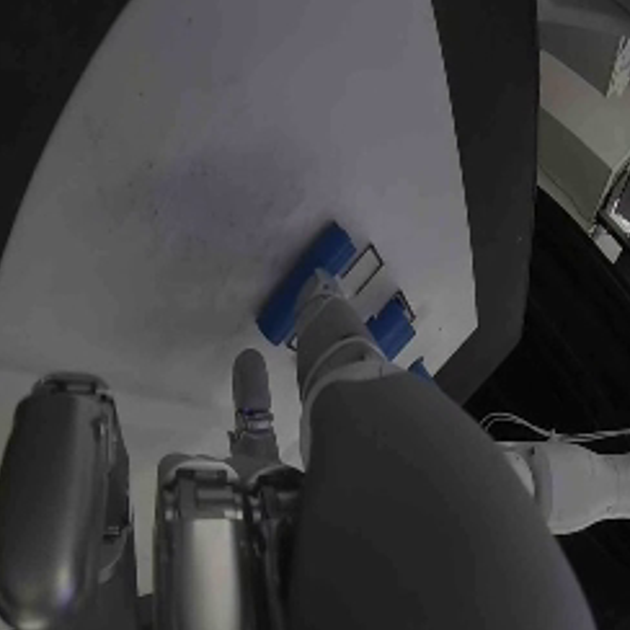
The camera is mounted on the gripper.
**Question:** Is the gap between the camera and the spot at (615,344) smaller than 190 centimetres?
A: No B: Yes
**Answer:** B: Yes

**Question:** Report the depth value at the spot at (293,274).
A: 15.1 centimetres B: 22.1 centimetres
**Answer:** A: 15.1 centimetres

**Question:** Could you check which is nearer to the camera, the spot at (174,427) or the spot at (311,205)?
A: the spot at (174,427) B: the spot at (311,205)
**Answer:** B: the spot at (311,205)

**Question:** Looking at this photo, what's the depth of the spot at (274,215)?
A: 7.0 centimetres B: 13.2 centimetres C: 24.9 centimetres
**Answer:** B: 13.2 centimetres

**Question:** When you look at this photo, can you tell me which of the two, the spot at (424,197) or the spot at (331,189), is positioned farther away from the camera that took it?
A: the spot at (331,189) B: the spot at (424,197)
**Answer:** B: the spot at (424,197)

